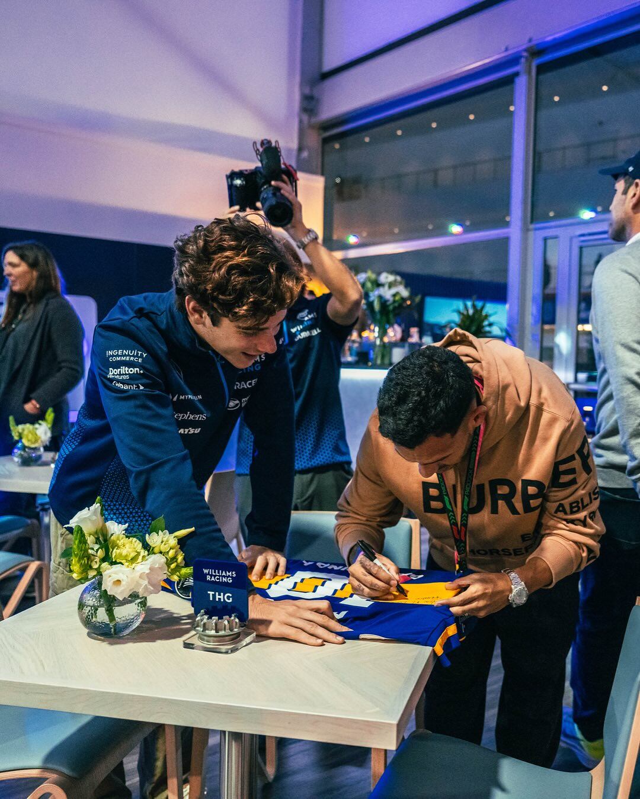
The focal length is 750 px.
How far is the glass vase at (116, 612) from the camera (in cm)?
133.4
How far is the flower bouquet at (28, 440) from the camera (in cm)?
337.9
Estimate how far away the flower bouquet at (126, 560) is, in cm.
131.4
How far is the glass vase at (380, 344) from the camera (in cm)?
562.9
